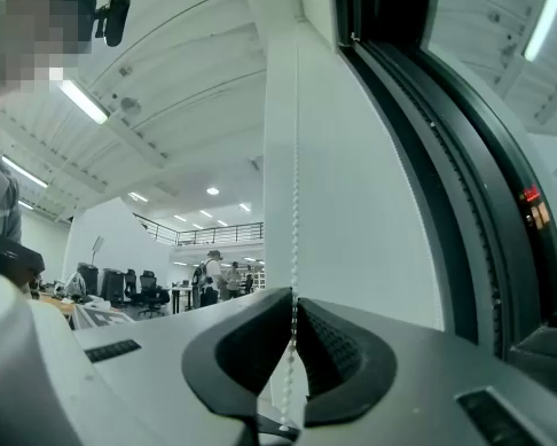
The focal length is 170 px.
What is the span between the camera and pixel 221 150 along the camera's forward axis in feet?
6.007

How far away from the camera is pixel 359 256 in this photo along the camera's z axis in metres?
0.230

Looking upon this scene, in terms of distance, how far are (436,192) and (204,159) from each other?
6.944 ft

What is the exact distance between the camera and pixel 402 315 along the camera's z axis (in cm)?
18.5

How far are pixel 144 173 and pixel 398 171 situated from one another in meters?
2.822

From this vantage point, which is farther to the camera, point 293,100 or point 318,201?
point 293,100

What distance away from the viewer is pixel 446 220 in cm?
16.9

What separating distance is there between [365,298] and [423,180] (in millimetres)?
185

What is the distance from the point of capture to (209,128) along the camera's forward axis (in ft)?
5.468

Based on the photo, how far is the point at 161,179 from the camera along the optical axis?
7.071 ft

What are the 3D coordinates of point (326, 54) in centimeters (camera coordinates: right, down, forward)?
(14.2, -53.5, 39.2)

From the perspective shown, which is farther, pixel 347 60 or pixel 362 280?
pixel 347 60

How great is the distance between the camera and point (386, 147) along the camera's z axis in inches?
9.94

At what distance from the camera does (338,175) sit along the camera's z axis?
26.7 cm

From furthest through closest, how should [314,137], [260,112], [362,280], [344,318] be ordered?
1. [260,112]
2. [314,137]
3. [362,280]
4. [344,318]

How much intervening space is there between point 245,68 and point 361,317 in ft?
5.402

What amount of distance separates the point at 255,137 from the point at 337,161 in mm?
1730

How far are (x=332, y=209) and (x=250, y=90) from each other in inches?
61.47

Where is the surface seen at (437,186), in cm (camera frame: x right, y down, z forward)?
(22.2, -4.8, 18.3)

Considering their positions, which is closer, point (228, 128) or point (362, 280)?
point (362, 280)

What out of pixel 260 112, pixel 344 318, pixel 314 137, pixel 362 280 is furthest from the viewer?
pixel 260 112

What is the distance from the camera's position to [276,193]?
0.920 feet

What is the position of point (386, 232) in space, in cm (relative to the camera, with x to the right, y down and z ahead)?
(15.8, 1.6, 22.5)
